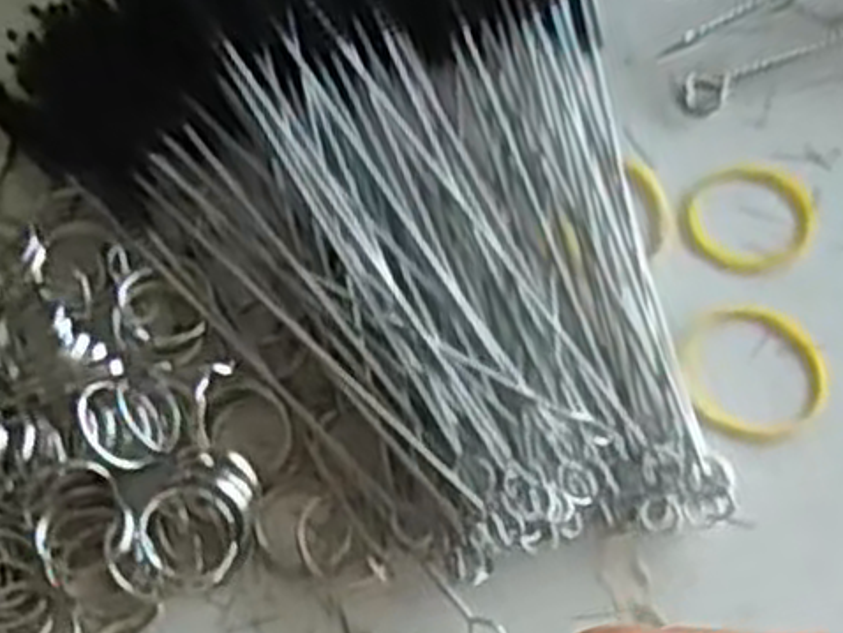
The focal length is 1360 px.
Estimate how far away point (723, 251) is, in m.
0.370
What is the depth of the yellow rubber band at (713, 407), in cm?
35.4
